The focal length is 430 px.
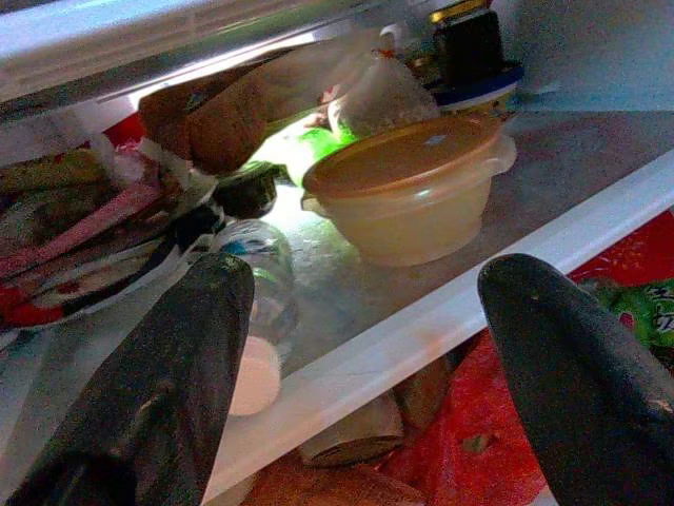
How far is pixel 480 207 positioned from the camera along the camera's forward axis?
0.259m

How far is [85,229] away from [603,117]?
0.446 m

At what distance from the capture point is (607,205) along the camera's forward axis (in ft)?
0.816

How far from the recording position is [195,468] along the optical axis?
6.6cm

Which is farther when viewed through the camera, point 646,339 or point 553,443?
point 646,339

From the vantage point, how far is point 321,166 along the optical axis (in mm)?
311

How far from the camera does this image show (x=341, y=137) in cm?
44.6

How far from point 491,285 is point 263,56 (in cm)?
38.7

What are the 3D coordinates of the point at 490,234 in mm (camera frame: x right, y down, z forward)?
(95, -11, 274)

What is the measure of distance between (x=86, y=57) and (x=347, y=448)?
0.273 m

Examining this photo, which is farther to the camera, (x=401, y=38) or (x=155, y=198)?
(x=401, y=38)

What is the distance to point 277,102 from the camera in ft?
1.335

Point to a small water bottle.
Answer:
(257, 276)

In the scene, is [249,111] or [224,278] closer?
[224,278]

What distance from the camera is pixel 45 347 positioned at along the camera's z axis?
325 mm

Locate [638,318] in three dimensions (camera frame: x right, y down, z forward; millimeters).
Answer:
(209, 47, 301)

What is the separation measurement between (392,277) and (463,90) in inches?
11.87

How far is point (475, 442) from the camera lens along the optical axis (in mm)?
284
